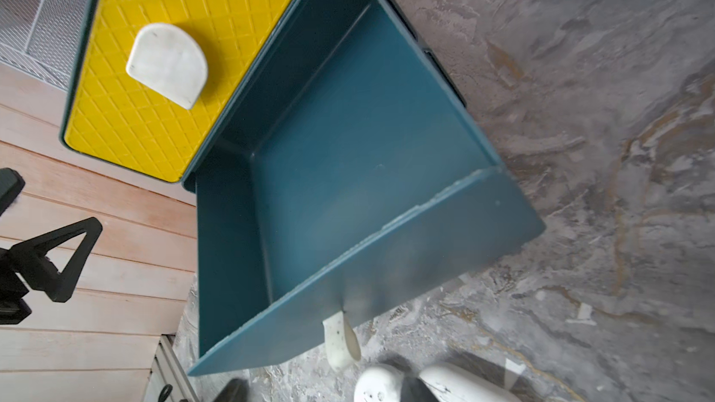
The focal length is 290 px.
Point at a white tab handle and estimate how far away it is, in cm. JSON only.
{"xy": [340, 341], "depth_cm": 13.0}
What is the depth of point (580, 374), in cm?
14.8
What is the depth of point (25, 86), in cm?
45.4
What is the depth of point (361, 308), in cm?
14.1
